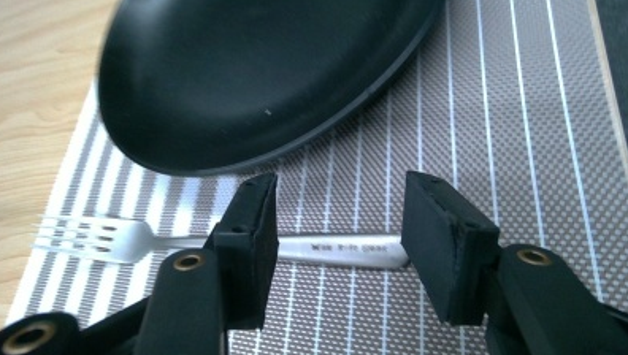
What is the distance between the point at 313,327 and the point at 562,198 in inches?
3.90

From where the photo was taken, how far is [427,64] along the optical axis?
15.2 centimetres

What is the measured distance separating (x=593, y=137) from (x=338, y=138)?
0.307 feet

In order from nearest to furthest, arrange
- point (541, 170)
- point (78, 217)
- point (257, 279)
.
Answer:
1. point (257, 279)
2. point (541, 170)
3. point (78, 217)

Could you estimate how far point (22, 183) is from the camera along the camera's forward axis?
0.820ft

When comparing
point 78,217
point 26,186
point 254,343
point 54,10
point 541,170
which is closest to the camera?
point 541,170

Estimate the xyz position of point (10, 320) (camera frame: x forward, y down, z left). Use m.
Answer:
(0.204, 0.085, 0.180)

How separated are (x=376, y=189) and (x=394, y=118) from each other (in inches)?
1.29

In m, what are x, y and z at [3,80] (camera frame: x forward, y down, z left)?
(0.324, -0.093, 0.294)

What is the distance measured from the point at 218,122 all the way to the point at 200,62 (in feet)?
0.159

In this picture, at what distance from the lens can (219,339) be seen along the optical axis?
0.050 m

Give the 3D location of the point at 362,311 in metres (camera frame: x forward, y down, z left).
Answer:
(0.128, 0.050, -0.018)

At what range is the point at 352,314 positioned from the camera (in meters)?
0.129

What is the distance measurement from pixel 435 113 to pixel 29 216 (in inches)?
10.48

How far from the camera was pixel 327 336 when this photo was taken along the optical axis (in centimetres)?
12.9

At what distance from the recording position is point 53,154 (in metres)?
0.247

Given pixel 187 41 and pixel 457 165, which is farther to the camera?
pixel 187 41

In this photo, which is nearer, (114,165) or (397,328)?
(397,328)

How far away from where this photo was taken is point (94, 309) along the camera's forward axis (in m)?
0.181

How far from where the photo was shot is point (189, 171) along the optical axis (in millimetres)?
146

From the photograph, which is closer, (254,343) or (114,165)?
(254,343)

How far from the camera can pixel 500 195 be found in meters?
0.122

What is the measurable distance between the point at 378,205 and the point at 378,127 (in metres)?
0.035
